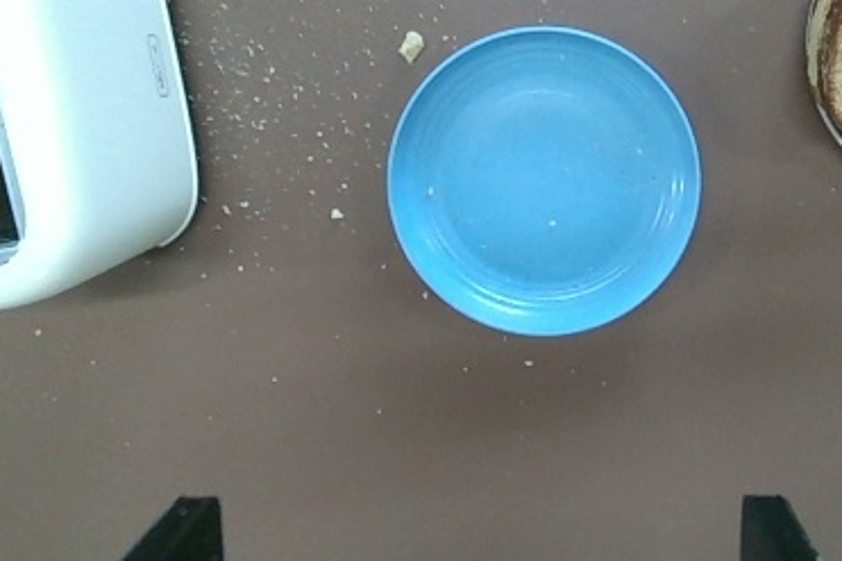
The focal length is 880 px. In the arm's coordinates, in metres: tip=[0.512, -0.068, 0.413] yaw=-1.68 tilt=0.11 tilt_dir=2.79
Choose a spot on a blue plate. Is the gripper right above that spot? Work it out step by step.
Blue plate: pixel (545, 160)
Spot straight below the gripper: (541, 155)
Error right in the picture ≈ 0.003 m
Error up in the picture ≈ -0.003 m
Picture right, in the arm's axes = (cos(yaw), sin(yaw)) = (cos(-1.68), sin(-1.68)) = (-0.109, -0.994)
Picture up, in the arm's axes = (-sin(yaw), cos(yaw)) = (0.994, -0.109)
Move = error right * picture right + error up * picture up = 0.003 * (-0.109, -0.994) + (-0.003) * (0.994, -0.109) = (-0.003, -0.003) m
Goal = tip + move = (0.512, -0.068) + (-0.003, -0.003) = (0.509, -0.071) m
Distance to move = sqrt((-0.003)^2 + (-0.003)^2) = 0.004 m
Lined up (within 0.02 m)? 0.004 < 0.02, so yes
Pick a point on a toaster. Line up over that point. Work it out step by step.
Toaster: pixel (1, 144)
Spot straight below the gripper: (541, 155)
Error right in the picture ≈ -0.252 m
Error up in the picture ≈ 0.037 m
Picture right, in the arm's axes = (cos(yaw), sin(yaw)) = (cos(-1.68), sin(-1.68)) = (-0.109, -0.994)
Picture up, in the arm's axes = (-sin(yaw), cos(yaw)) = (0.994, -0.109)
Move = error right * picture right + error up * picture up = -0.252 * (-0.109, -0.994) + 0.037 * (0.994, -0.109) = (0.064, 0.246) m
Goal = tip + move = (0.512, -0.068) + (0.064, 0.246) = (0.576, 0.178) m
Distance to move = sqrt(0.064^2 + 0.246^2) = 0.254 m
Already lined up (within 0.02 m)? 0.254 >= 0.02, so no
